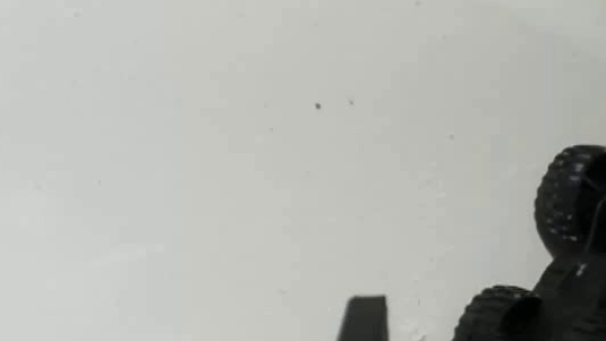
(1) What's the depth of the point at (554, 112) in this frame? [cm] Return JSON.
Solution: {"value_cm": 25}
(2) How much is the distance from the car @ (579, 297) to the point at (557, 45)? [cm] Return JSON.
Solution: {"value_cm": 8}
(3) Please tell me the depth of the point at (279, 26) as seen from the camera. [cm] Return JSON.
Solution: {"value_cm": 21}
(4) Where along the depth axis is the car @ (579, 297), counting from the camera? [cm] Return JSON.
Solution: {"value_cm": 22}
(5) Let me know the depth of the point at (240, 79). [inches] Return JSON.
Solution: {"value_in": 8}
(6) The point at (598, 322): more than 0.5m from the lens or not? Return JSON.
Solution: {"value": false}
